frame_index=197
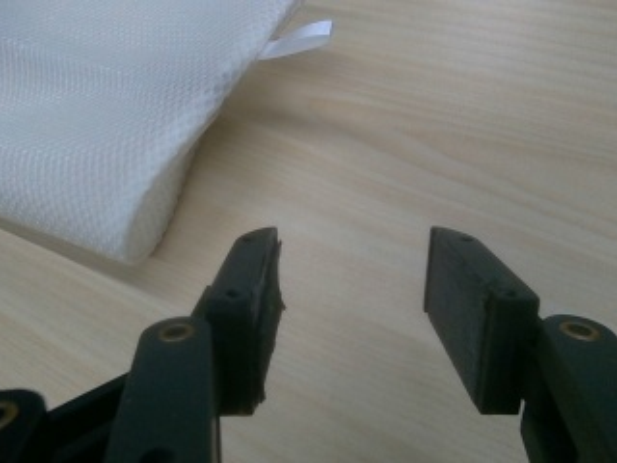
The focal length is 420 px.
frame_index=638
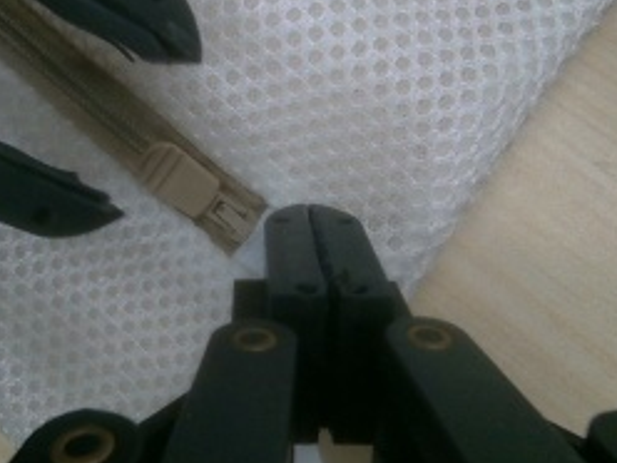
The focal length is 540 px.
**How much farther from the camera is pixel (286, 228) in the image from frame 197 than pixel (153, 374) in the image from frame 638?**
6.6 cm.

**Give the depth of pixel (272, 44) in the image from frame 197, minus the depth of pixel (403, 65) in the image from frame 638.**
10.9 cm.

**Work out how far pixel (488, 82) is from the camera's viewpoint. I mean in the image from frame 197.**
Approximately 19.5 cm.

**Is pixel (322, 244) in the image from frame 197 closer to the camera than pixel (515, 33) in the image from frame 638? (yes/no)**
No.

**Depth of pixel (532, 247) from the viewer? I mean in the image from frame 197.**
Approximately 15.9 cm.

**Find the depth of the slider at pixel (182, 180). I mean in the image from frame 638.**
Approximately 11.2 cm.

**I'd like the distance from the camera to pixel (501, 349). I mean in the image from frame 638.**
Approximately 11.6 cm.

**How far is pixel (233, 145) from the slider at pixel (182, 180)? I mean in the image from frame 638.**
Approximately 1.3 cm.

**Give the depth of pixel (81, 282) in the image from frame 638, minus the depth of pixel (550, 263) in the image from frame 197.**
-3.9 cm.

